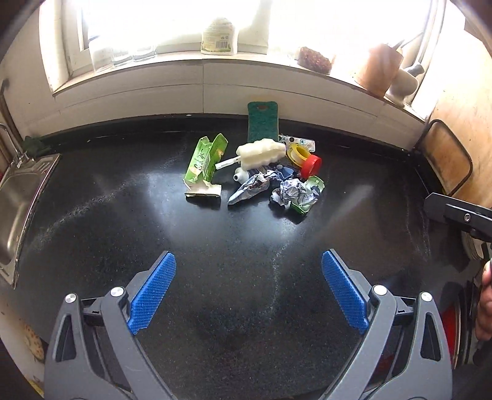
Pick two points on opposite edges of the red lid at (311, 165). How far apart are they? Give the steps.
Real size ~ 4.9 cm
Edge pixels: (305, 179), (316, 155)
Apparent size = sqrt((316 - 305)**2 + (179 - 155)**2) = 26 px
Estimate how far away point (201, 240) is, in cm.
26.9
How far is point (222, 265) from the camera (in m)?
0.252
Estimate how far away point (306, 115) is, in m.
0.402
